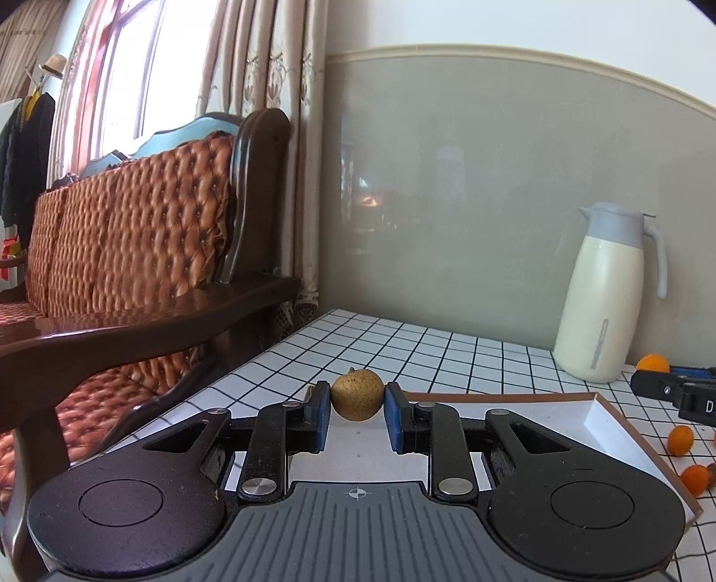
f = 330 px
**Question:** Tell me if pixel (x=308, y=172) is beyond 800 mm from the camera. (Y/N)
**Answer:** N

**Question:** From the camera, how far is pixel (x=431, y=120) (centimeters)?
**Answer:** The camera is 55.3 cm from pixel (x=431, y=120).

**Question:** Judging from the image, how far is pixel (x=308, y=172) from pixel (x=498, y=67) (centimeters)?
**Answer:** roughly 43.7 cm

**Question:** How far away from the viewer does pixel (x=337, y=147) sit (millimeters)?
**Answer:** 638 mm, roughly.

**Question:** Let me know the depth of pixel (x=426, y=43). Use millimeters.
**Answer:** That's 505 mm.

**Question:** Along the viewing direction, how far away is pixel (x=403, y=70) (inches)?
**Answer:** It's 21.3 in away.

